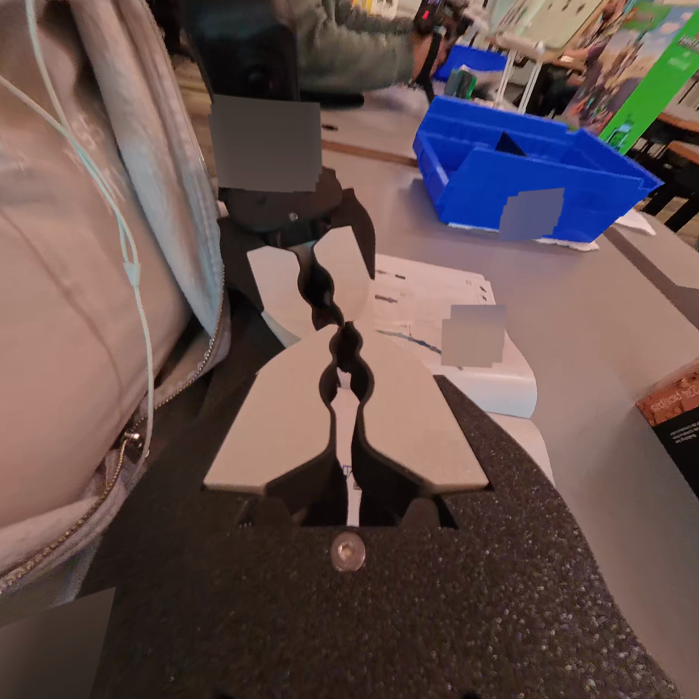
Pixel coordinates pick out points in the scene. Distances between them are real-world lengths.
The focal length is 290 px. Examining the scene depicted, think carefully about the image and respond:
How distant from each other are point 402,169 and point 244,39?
505mm

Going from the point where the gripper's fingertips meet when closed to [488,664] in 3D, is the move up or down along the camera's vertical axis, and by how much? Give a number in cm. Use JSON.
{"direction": "down", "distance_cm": 5.2}

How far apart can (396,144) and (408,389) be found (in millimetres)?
671

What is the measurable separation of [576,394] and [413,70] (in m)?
0.76

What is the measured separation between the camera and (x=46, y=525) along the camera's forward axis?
4.44 inches

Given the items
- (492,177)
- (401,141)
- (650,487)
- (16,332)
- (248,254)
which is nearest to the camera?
(16,332)

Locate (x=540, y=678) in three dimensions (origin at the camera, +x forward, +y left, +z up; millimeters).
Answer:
(38, -25, -42)

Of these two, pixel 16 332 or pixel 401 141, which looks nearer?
pixel 16 332

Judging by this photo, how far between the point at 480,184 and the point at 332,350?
39.3 centimetres

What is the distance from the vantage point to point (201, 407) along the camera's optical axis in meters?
0.21

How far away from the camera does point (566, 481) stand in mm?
219

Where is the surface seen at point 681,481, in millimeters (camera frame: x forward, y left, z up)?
(234, -265, -106)

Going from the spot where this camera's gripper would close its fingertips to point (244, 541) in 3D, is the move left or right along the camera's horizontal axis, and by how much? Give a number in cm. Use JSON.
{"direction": "left", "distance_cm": 1.7}

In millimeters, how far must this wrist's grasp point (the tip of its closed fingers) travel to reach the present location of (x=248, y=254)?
77

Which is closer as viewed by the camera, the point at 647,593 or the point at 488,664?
the point at 488,664

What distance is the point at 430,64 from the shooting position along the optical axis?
2.096 feet

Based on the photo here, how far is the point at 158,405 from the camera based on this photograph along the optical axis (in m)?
0.20

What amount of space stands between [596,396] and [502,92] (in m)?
1.14

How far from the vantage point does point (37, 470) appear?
0.378 feet

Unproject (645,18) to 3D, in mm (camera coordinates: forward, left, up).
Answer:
(603, -608, 680)

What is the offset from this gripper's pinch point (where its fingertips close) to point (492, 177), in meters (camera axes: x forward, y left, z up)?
(0.233, -0.185, 0.210)

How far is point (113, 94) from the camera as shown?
0.461ft

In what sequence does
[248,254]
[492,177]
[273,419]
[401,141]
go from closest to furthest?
[273,419], [248,254], [492,177], [401,141]

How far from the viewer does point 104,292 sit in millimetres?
144

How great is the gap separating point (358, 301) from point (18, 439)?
150 mm

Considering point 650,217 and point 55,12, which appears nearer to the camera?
point 55,12

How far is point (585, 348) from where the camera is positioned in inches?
12.56
